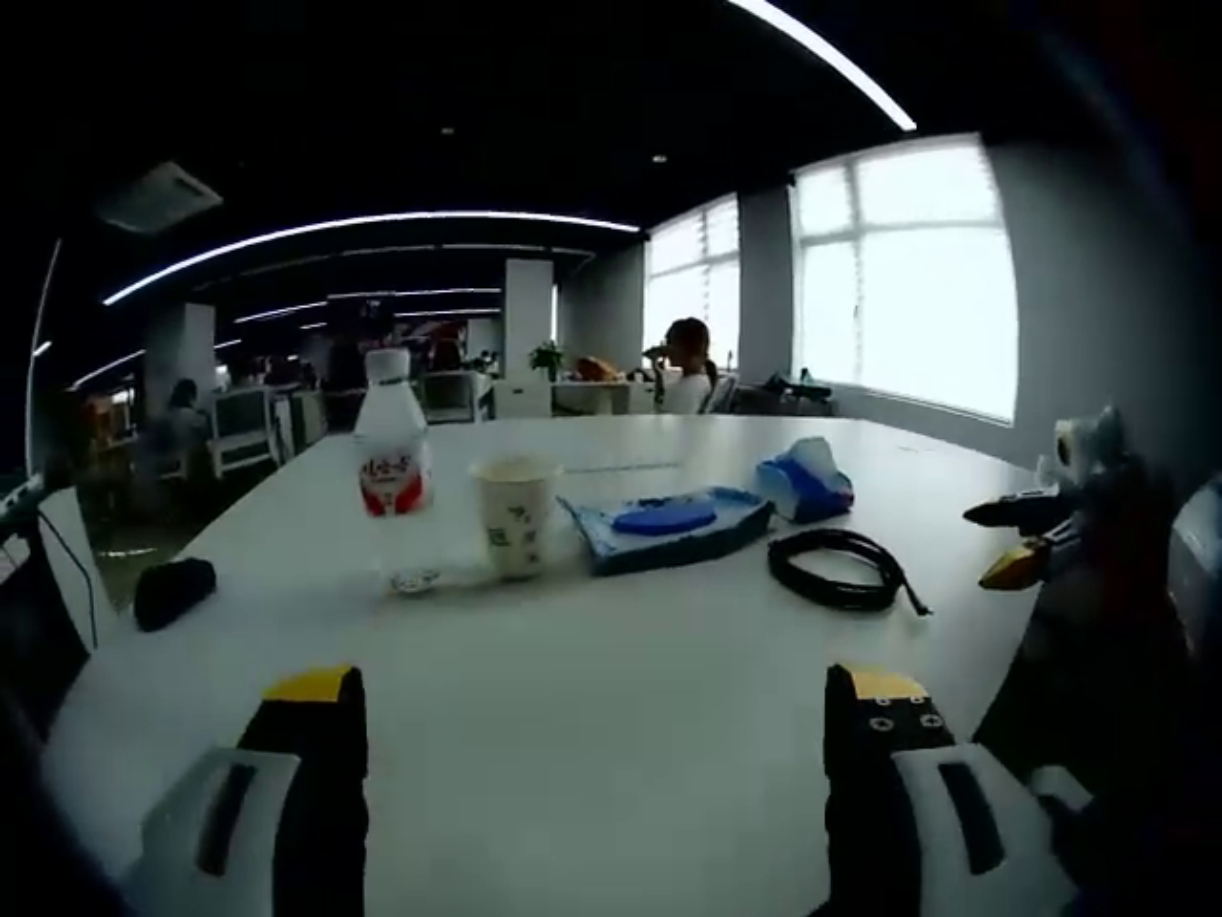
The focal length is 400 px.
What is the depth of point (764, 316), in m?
3.026
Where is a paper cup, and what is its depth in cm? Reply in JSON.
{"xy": [516, 486], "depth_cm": 27.5}
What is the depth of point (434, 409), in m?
3.006
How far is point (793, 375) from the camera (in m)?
2.835
